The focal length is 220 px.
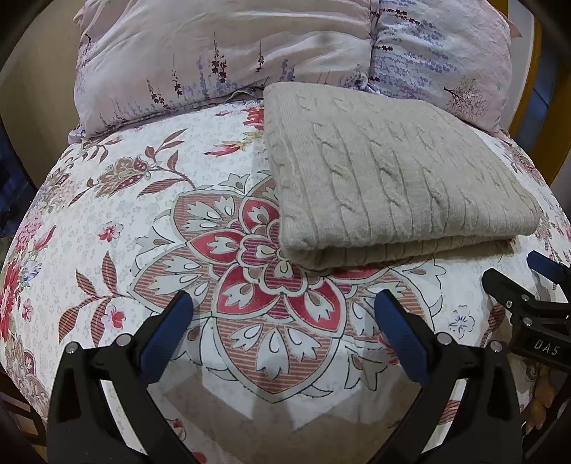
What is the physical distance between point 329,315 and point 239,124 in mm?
222

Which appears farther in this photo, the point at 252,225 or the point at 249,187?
the point at 249,187

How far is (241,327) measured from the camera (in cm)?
10.3

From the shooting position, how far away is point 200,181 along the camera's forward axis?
169 mm

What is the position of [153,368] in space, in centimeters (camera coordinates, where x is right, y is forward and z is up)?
(-5.0, 6.0, -5.1)

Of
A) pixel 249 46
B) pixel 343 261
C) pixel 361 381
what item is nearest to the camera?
pixel 361 381

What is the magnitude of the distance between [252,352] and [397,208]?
0.102m

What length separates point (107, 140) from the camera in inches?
9.55

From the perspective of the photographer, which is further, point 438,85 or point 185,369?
point 438,85

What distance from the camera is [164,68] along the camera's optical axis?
19.6 centimetres

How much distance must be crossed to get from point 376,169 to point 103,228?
20.7 centimetres

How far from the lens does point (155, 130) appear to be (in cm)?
23.9

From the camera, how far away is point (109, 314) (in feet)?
0.332

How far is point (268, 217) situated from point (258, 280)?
0.045 m

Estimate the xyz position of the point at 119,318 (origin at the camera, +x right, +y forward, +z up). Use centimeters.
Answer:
(-10.3, 10.0, -5.4)

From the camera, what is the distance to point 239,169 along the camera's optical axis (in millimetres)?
176

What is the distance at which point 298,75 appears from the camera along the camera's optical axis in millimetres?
242
